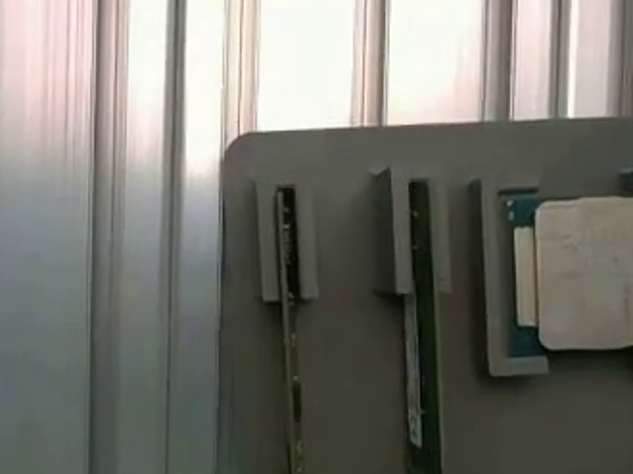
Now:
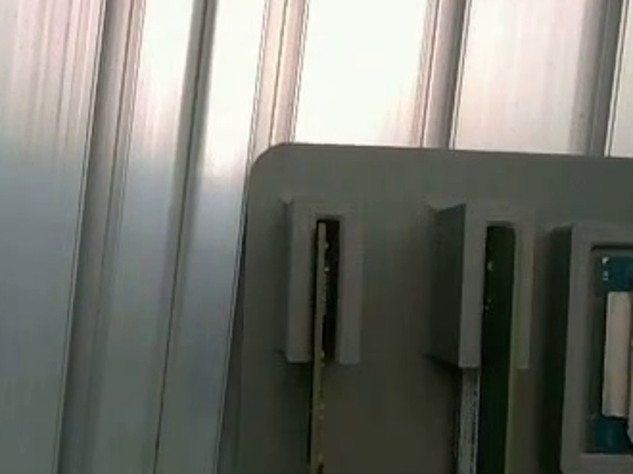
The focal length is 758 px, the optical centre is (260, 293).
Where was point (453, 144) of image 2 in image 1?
[385, 123]
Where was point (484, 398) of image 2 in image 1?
[421, 318]
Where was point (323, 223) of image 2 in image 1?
[281, 191]
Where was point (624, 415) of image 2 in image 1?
[535, 324]
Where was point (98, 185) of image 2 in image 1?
[103, 180]
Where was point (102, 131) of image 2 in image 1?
[102, 139]
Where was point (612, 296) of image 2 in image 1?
[518, 231]
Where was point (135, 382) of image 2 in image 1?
[147, 336]
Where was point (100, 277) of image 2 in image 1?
[111, 254]
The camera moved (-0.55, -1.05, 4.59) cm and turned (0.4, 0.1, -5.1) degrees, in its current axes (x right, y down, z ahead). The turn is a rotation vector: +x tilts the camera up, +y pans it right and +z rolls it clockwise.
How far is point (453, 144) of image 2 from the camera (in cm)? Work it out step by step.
Match in image 1: (385, 123)
Lens distortion: small
With the camera's turn undone = (385, 123) rotated by (-0.4, -0.1, 5.1) degrees = (398, 140)
Disparity in x = 398 − 453 = -55 px
Pixels from centre = 398 − 260 = 138 px
Depth = (focal length × move right − pixels from centre × move ahead) / disparity = (758 × (-0.55) − 138 × 4.59) / (-55) = (-416.9 − 633.42) / (-55) = -1050.32 / (-55) = 19.1 cm
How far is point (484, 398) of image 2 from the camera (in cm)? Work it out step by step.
Match in image 1: (421, 318)
Lens distortion: small
With the camera's turn undone = (421, 318) rotated by (-0.4, -0.1, 5.1) degrees = (417, 337)
Disparity in x = 417 − 484 = -67 px
Pixels from centre = 417 − 260 = 157 px
Depth = (focal length × move right − pixels from centre × move ahead) / disparity = (758 × (-0.55) − 157 × 4.59) / (-67) = (-416.9 − 720.63) / (-67) = -1137.53 / (-67) = 17.0 cm
